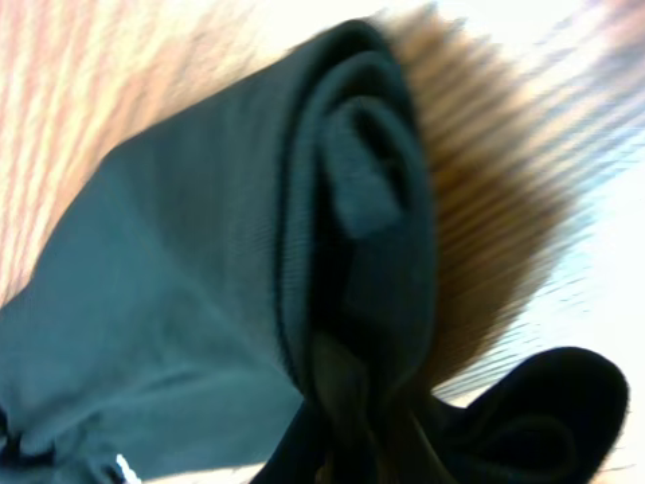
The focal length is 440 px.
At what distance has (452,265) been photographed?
6.41 inches

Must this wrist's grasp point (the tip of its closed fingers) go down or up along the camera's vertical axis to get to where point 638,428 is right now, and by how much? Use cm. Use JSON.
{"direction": "down", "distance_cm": 4.2}

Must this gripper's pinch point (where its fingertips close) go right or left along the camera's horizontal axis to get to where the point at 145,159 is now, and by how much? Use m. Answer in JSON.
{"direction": "left", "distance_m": 0.084}

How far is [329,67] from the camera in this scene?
137mm

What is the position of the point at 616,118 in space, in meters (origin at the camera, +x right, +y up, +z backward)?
(0.082, 0.034, -0.115)

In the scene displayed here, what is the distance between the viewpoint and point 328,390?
83mm

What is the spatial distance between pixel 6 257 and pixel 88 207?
11.8 centimetres

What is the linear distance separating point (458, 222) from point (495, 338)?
56mm

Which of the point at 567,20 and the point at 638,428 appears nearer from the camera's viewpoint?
the point at 567,20

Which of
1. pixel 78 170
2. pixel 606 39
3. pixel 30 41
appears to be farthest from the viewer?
pixel 78 170

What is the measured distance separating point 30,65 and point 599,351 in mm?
261

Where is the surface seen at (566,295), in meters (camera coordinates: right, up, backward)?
(0.088, -0.019, -0.150)

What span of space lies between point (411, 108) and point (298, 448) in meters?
0.109

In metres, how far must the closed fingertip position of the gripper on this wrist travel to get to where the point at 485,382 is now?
0.118

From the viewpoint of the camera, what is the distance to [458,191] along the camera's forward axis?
0.146 metres

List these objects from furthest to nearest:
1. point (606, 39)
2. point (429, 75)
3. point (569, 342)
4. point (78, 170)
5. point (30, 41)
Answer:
point (78, 170) > point (30, 41) > point (569, 342) > point (429, 75) > point (606, 39)

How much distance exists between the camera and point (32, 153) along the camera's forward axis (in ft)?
0.748

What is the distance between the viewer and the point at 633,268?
0.135m

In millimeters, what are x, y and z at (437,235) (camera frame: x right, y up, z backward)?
(43, 2, -159)

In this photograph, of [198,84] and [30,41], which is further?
[30,41]

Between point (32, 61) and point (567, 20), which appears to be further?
point (32, 61)

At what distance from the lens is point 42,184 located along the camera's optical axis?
0.785 feet

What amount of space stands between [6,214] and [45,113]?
0.096 metres

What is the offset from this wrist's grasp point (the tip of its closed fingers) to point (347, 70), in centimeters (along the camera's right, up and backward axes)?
(0.1, 8.8, -4.0)

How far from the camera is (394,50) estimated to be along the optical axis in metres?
0.130

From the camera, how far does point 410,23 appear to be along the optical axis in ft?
0.408

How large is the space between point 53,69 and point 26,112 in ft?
0.117
